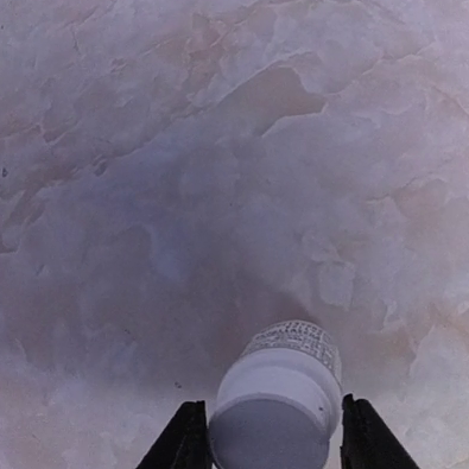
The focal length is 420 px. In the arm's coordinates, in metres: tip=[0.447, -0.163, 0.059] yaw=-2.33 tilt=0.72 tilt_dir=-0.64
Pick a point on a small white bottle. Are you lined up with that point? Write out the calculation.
Small white bottle: at (273, 436)
Spot straight below the gripper: (275, 418)
Error right in the picture ~ 0.001 m
Error up in the picture ~ -0.001 m
Picture right, in the arm's axes = (cos(yaw), sin(yaw)) = (cos(-2.33), sin(-2.33)) = (-0.688, -0.725)
Picture up, in the arm's axes = (-sin(yaw), cos(yaw)) = (0.725, -0.688)
Move = error right * picture right + error up * picture up = 0.001 * (-0.688, -0.725) + (-0.001) * (0.725, -0.688) = (-0.001, 0.000) m
Goal = tip + move = (0.447, -0.163) + (-0.001, 0.000) = (0.446, -0.163) m
Length of the move = sqrt((-0.001)**2 + 0.000**2) = 0.001 m
Lined up (within 0.02 m)? 0.001 < 0.02, so yes
